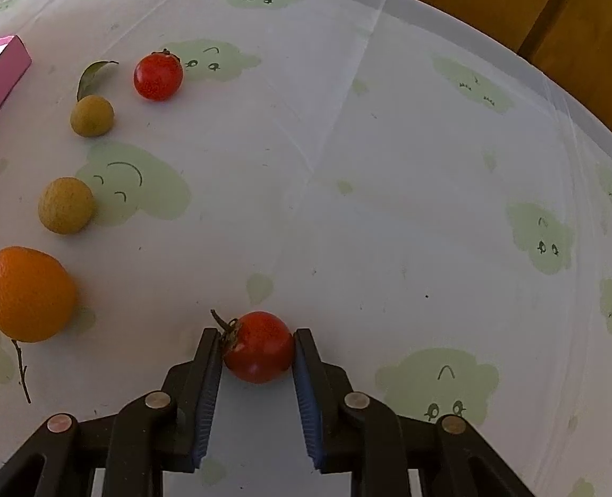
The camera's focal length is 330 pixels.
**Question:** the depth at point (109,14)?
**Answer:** 7.3 inches

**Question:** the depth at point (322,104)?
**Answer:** 6.7 inches

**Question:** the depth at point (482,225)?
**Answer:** 6.3 inches

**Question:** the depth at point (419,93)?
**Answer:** 7.4 inches

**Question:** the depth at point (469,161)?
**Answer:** 6.9 inches

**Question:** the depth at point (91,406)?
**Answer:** 4.0 inches

